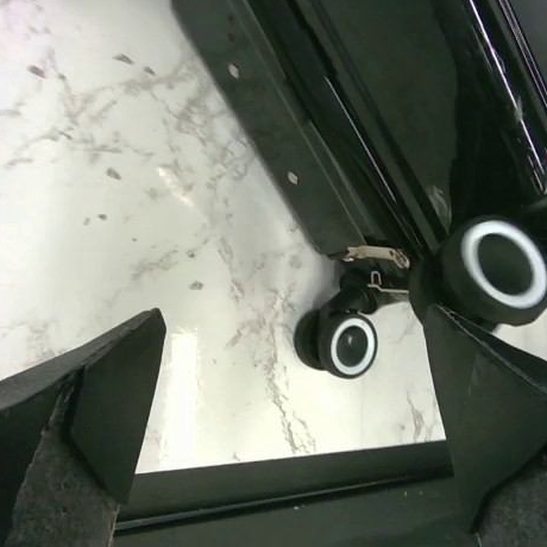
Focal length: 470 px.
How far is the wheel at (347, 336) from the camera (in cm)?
38.3
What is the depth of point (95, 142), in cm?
33.9
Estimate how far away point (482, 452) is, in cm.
10.4
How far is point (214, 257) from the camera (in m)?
0.377
